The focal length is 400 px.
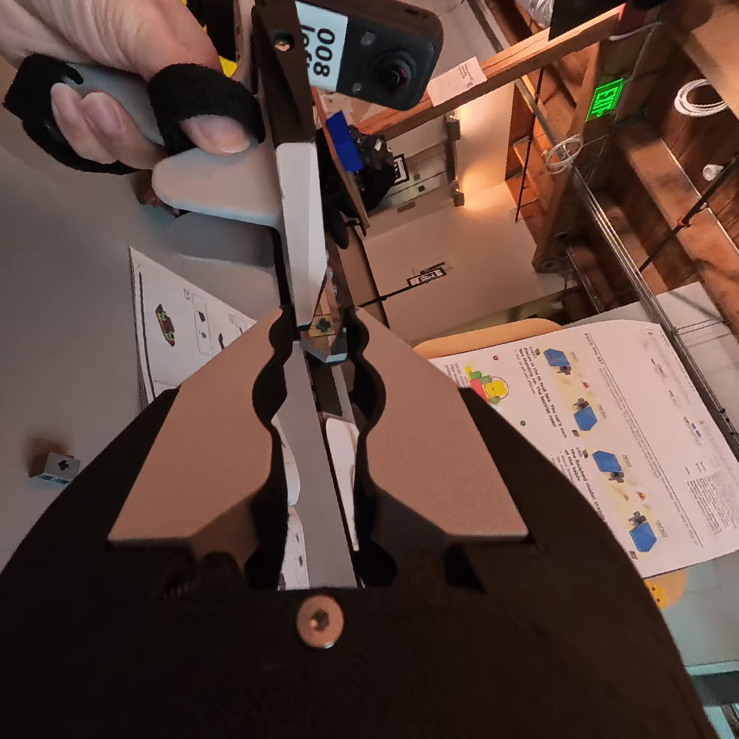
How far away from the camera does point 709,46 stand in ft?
9.325

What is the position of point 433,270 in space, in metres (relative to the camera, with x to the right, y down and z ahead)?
(0.514, -0.862, 3.454)

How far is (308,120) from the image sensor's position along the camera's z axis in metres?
0.135

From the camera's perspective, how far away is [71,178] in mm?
225

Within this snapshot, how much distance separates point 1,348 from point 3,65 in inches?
7.01

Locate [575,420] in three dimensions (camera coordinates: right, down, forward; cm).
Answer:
(24.3, 5.9, 52.1)

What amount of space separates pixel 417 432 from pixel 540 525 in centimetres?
2.6

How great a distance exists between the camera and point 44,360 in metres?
0.177

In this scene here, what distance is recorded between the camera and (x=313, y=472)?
0.455m

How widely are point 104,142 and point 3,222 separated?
0.259ft

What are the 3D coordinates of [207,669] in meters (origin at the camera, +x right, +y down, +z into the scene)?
(-0.019, 0.034, 0.046)

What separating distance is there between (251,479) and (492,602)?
0.137 feet

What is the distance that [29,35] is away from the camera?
133 millimetres

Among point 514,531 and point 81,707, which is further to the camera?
point 514,531

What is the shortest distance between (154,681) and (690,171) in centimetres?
515.2

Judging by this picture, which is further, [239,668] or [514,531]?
[514,531]

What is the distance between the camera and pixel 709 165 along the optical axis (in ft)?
10.980

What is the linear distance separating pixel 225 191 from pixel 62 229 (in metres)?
0.146

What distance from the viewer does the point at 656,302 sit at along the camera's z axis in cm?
415.3

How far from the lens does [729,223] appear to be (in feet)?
12.209
